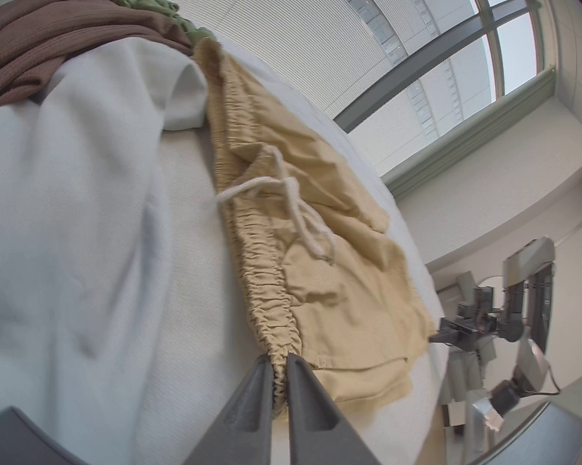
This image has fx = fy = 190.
What's the camera's distance to the surface at (211, 144)? A rough figure will do. 6 in
Which object, the surface at (372, 114) or the surface at (159, 287), has more distance to the camera? the surface at (372, 114)
i need the depth for the surface at (399, 132)
A rough figure will do. 56 in
Tell me how far into the scene the surface at (270, 256) sits, measured from the camera. A rough figure will do. 4 in
distance camera the surface at (316, 82)
A rough figure will do. 43 in
distance the surface at (372, 114) and the surface at (316, 82)
A rough figure will do. 18 in
